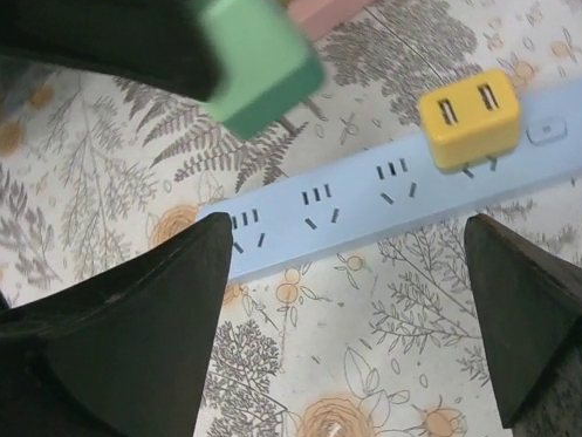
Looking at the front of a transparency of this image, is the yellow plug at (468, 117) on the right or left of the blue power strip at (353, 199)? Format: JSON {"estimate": "right"}
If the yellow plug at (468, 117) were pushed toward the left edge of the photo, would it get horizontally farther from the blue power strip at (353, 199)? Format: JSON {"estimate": "no"}
